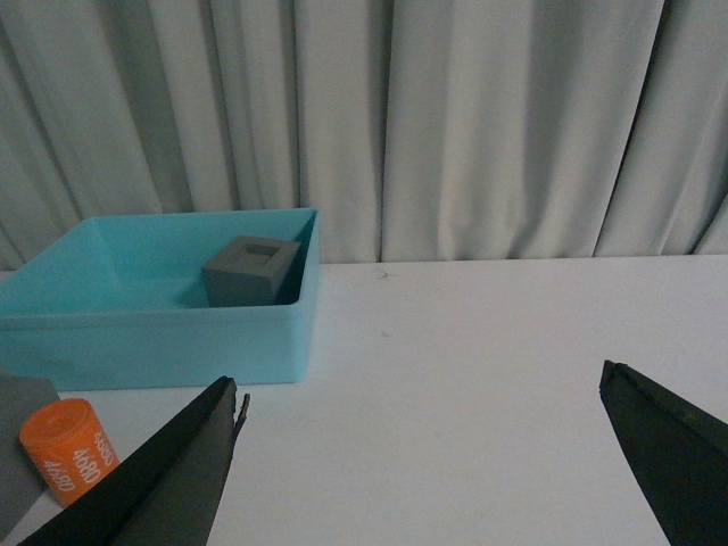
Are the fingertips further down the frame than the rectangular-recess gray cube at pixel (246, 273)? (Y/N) Y
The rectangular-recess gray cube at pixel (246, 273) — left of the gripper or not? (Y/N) Y
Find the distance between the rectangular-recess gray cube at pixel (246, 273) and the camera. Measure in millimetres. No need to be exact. 499 mm
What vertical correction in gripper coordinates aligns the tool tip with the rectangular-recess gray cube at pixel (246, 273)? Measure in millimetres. down by 176 mm
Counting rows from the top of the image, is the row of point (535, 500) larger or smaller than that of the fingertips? larger
